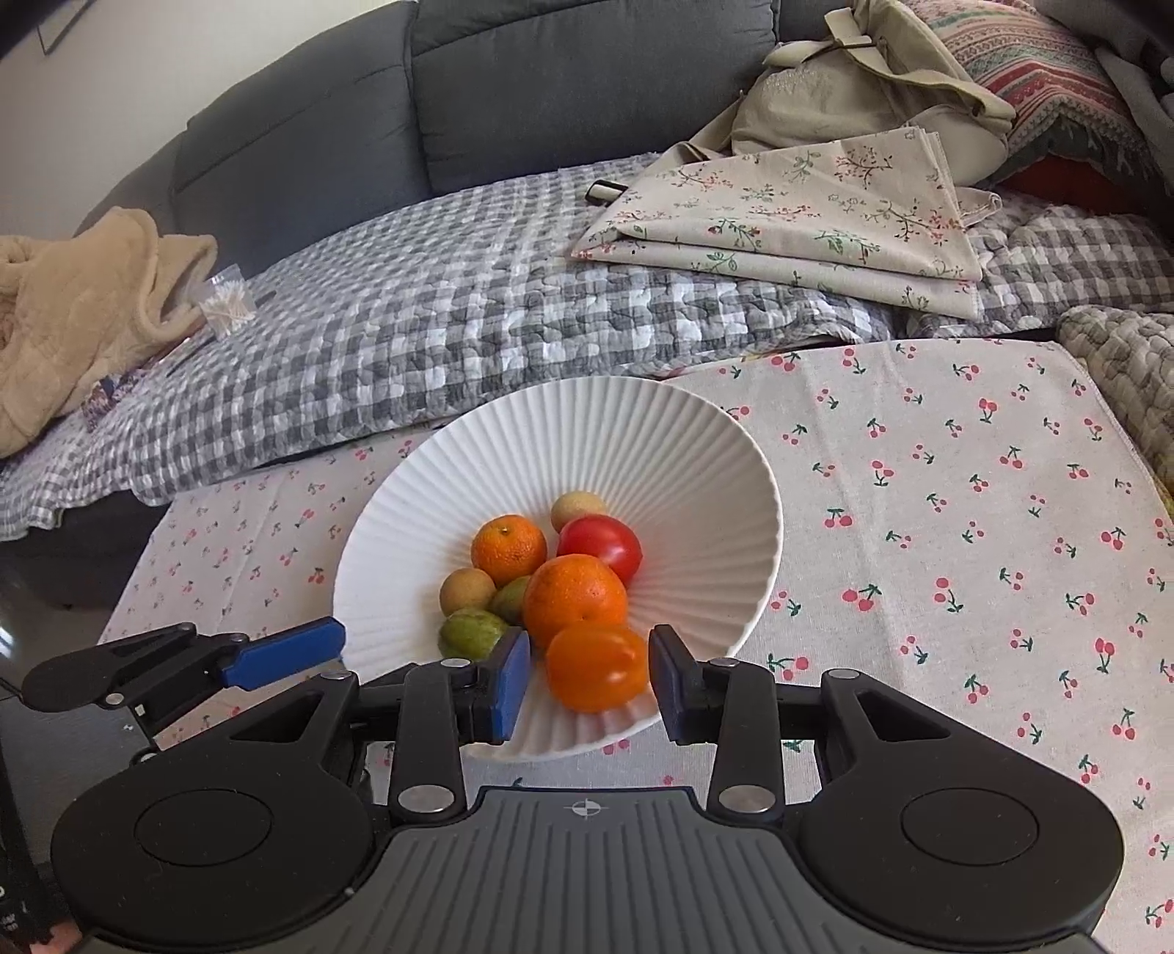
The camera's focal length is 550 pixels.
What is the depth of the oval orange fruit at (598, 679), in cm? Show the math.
Real size: about 3.2 cm
Edge pixels: (591, 621), (602, 712)
Apparent size = sqrt((602 - 591)^2 + (712 - 621)^2) = 92 px
Distance from the camera = focal length * real size / apparent size = 550 * 3.2 / 92 = 19.1 cm
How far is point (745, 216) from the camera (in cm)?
35.2
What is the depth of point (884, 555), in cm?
23.1
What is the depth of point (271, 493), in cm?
39.8
